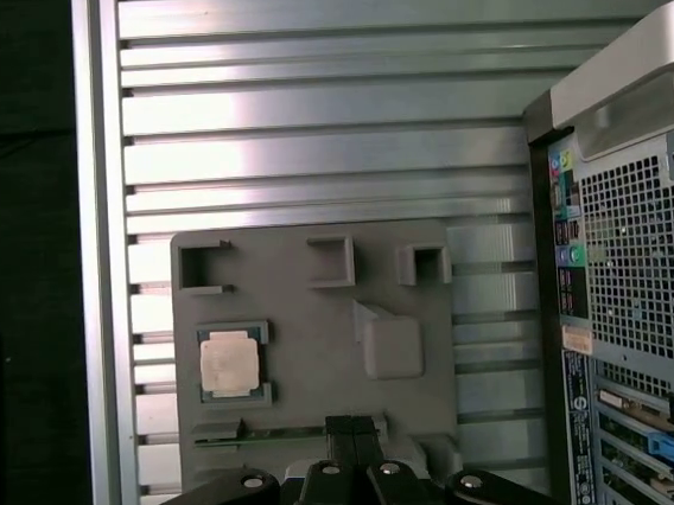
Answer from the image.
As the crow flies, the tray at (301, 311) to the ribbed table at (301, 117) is 6.1in.
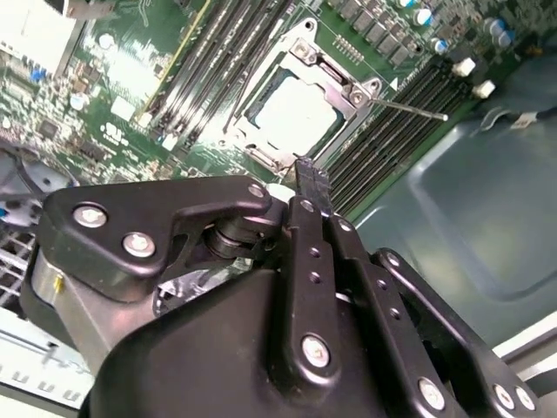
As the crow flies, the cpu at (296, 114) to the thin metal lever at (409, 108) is 2.9in.
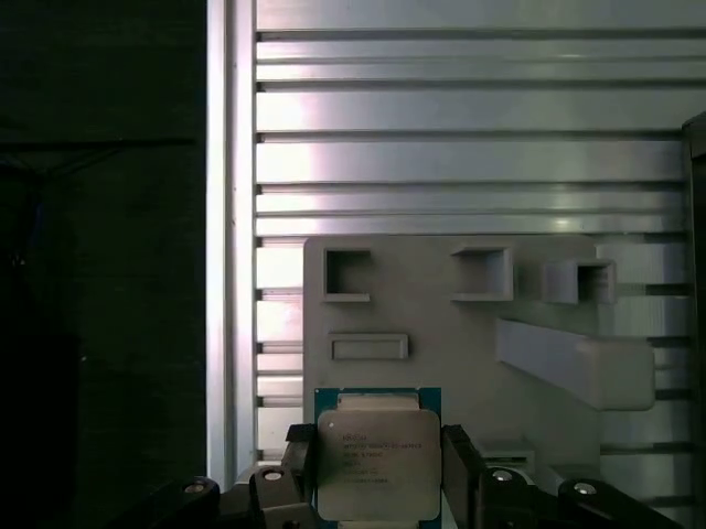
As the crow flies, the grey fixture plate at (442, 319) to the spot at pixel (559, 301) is 3.2in.
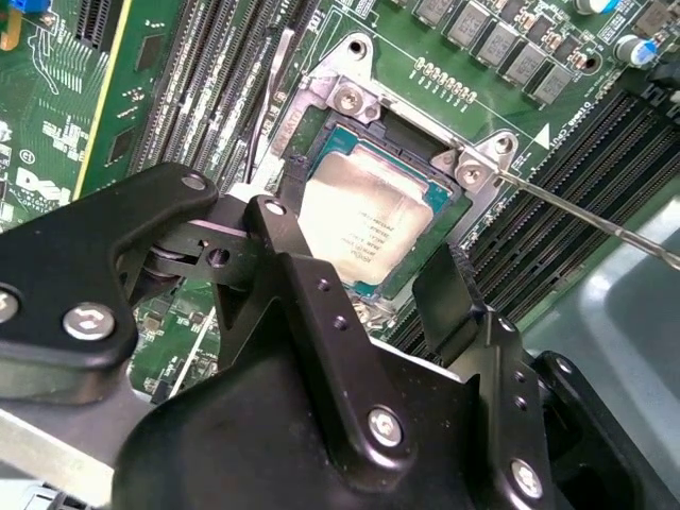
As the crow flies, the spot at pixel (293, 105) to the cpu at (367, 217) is 1.7in.
